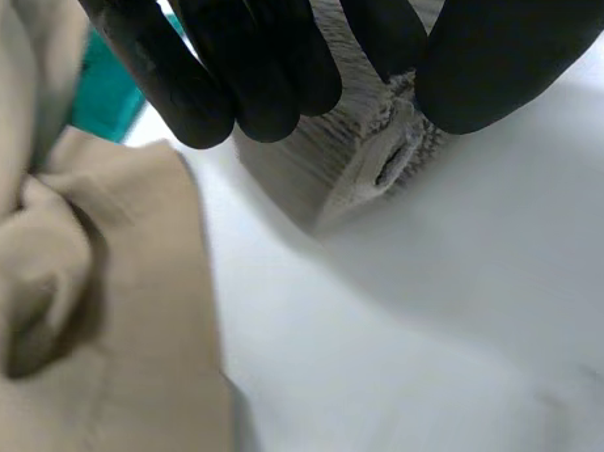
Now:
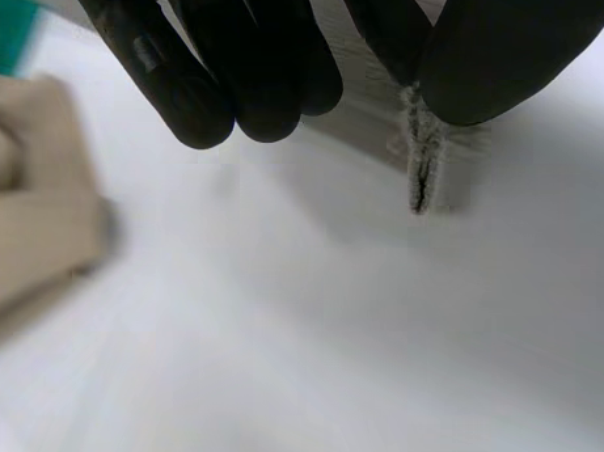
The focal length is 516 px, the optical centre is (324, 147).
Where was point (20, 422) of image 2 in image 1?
out of view
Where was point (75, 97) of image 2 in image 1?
[197, 181]
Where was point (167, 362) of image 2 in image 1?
out of view
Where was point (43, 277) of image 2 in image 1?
out of view
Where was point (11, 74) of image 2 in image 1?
[109, 135]
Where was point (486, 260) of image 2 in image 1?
out of view
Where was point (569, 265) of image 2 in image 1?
out of view
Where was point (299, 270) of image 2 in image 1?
out of view
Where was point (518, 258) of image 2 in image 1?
out of view
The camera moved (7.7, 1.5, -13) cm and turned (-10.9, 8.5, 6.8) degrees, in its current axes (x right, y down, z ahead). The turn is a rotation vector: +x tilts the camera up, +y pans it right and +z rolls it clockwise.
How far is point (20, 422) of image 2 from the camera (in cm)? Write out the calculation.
Match in image 1: out of view, so can't triangulate
Depth ≈ 26.7 cm
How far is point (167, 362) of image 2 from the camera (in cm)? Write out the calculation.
Match in image 1: out of view, so can't triangulate
Depth ≈ 23.7 cm
